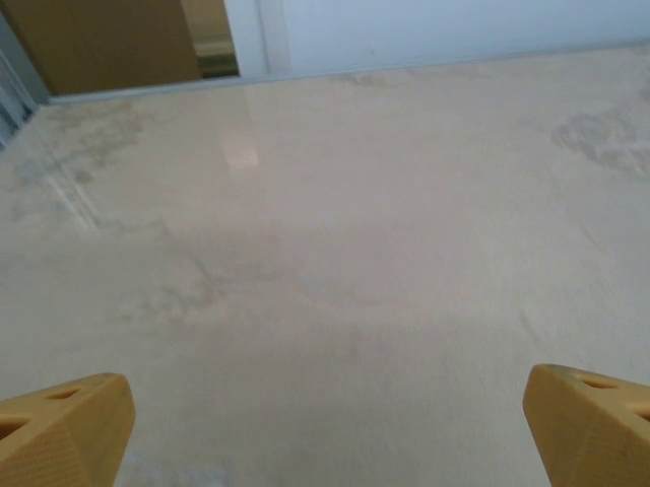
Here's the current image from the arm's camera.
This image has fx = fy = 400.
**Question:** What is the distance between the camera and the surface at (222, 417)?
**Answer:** Along the camera's viewing axis, the surface at (222, 417) is 0.171 m out.

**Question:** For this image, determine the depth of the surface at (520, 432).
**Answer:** In camera coordinates, the surface at (520, 432) has a depth of 0.158 m.

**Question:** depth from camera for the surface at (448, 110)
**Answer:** The depth of the surface at (448, 110) is 0.332 m.

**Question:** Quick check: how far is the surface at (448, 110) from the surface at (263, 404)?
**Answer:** As the crow flies, the surface at (448, 110) to the surface at (263, 404) is 0.275 m.

